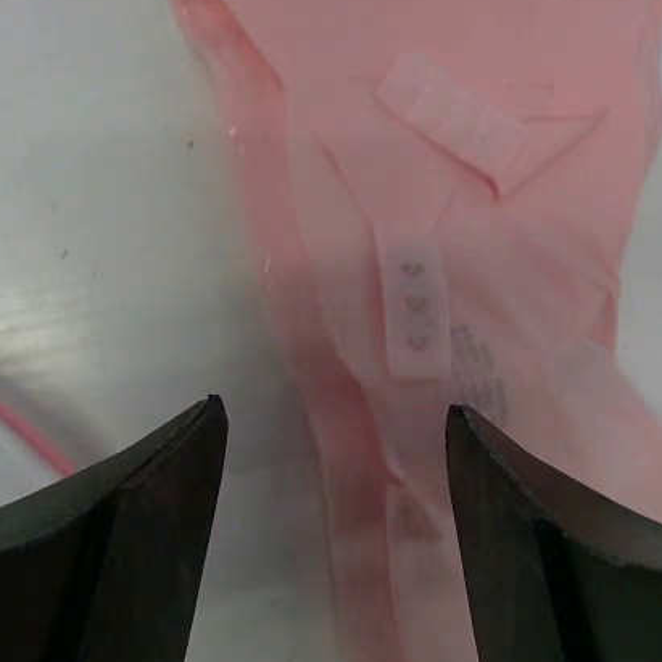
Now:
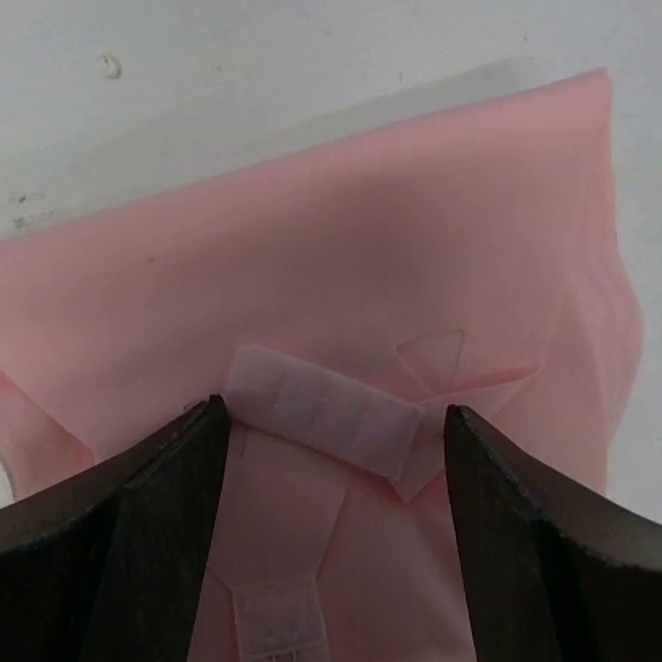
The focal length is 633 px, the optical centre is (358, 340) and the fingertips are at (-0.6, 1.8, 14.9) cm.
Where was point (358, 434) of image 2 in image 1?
[472, 141]
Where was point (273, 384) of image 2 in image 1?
[417, 87]
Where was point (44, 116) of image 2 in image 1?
out of view
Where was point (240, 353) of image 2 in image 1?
[400, 55]
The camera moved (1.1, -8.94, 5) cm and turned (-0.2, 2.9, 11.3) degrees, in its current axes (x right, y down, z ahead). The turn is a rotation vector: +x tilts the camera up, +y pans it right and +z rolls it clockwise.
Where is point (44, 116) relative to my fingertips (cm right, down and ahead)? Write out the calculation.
Same point in image 1: out of view, so can't triangulate
Estimated depth ≈ 15.0 cm
Right of the camera = (x − centre x) × depth ÷ focal length = (44 − 358) × 15.0 ÷ 633 = -7.4 cm
Down from the camera = (y − centre y) × depth ÷ focal length = (116 − 340) × 15.0 ÷ 633 = -5.3 cm
Offset = (right, down, depth) − fingertips = (-7.4, -5.3, 15.0) − (-0.6, 1.8, 14.9) = (-6.8, -7.1, 0.1) cm
Between the fingers? no
